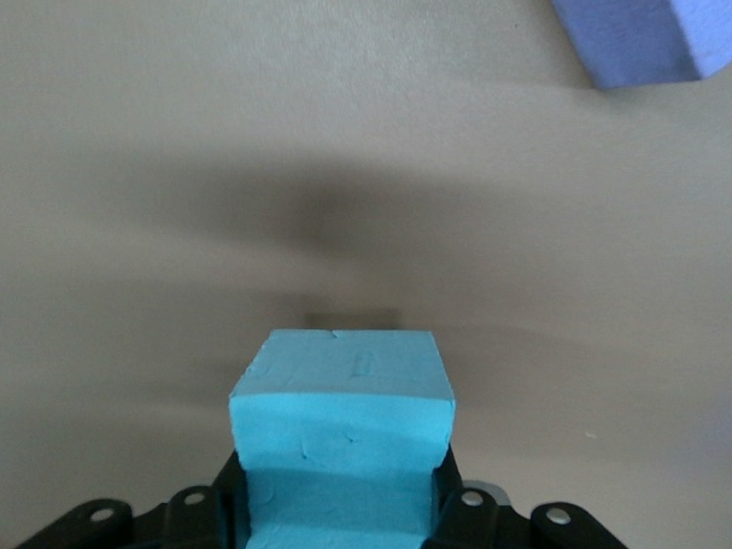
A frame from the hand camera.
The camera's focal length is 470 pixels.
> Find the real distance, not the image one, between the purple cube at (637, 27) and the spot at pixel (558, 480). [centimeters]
22.4 cm
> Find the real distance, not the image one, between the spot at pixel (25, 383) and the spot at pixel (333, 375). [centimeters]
17.5 cm
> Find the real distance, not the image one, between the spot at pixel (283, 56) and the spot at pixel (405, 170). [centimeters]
6.5 cm
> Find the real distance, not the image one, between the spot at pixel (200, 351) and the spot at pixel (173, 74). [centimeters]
11.9 cm
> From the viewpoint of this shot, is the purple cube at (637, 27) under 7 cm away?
No
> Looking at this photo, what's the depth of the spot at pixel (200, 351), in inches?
8.6 in
